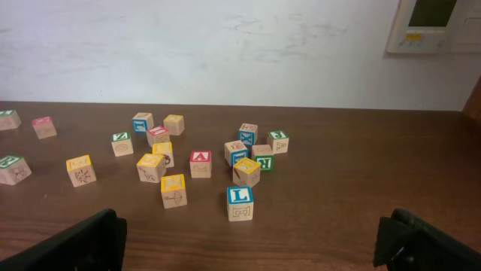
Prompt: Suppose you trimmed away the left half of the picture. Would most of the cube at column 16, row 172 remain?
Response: No

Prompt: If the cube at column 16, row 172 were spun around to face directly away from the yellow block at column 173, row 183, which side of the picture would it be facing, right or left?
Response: Left

